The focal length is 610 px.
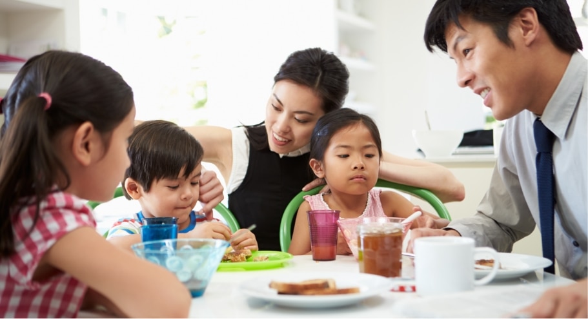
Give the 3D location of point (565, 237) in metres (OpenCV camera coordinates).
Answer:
(0.69, 0.20, 1.55)

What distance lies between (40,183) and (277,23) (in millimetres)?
3473

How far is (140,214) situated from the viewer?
5.91ft

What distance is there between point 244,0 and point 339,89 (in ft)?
6.82

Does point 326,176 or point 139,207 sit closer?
point 326,176

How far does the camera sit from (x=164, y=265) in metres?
1.01

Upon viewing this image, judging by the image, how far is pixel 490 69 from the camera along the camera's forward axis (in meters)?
1.48

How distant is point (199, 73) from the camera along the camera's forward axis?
3.85 meters

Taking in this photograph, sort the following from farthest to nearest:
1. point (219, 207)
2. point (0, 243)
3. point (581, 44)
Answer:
point (219, 207)
point (581, 44)
point (0, 243)

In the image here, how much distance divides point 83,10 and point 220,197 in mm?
1690

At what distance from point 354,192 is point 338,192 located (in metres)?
0.10

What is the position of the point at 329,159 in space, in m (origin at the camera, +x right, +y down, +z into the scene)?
(0.12, 0.00, 2.00)

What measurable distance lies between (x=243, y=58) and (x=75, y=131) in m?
3.06

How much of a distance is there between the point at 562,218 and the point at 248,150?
1104 millimetres

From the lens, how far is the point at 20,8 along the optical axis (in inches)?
97.9

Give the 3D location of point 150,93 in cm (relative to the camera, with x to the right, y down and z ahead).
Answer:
(-83, -39, 356)

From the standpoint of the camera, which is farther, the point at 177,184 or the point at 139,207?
the point at 139,207

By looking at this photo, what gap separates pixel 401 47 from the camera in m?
5.40

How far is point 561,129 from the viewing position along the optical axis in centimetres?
145

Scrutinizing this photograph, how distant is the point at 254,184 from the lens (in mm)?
2189

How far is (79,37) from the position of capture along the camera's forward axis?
2.58 meters

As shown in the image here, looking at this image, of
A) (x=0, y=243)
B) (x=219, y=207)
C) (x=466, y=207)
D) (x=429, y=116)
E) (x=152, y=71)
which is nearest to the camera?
(x=0, y=243)

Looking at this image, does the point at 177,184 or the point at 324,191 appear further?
the point at 324,191
